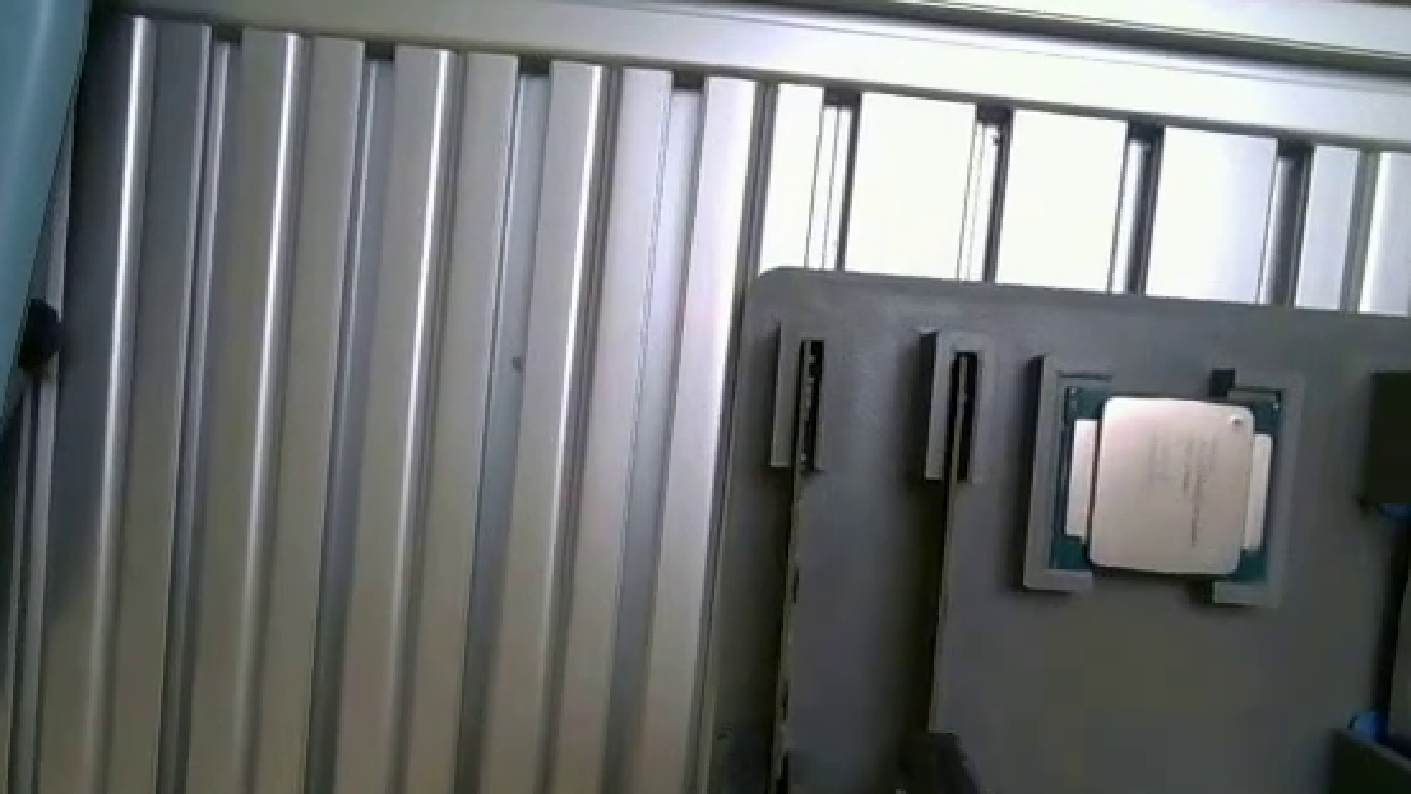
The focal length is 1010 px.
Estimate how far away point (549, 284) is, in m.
0.262
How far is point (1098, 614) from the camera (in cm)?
25.7
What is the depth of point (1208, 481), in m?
0.243
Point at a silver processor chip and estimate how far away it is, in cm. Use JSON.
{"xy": [1169, 506], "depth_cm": 24.3}
